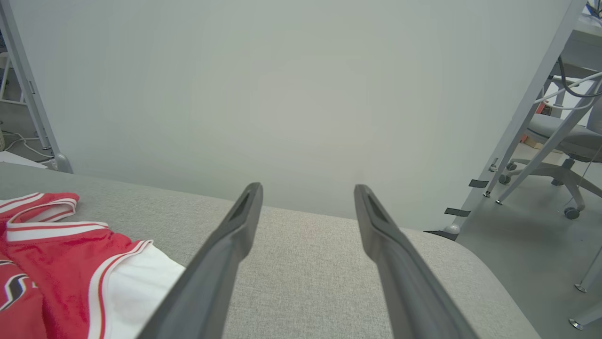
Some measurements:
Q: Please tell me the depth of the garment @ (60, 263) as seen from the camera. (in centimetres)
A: 22.6
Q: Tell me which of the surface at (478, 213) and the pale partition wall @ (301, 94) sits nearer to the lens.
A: pale partition wall @ (301, 94)
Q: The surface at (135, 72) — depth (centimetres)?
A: 53.4
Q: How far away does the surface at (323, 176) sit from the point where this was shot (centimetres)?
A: 60.5
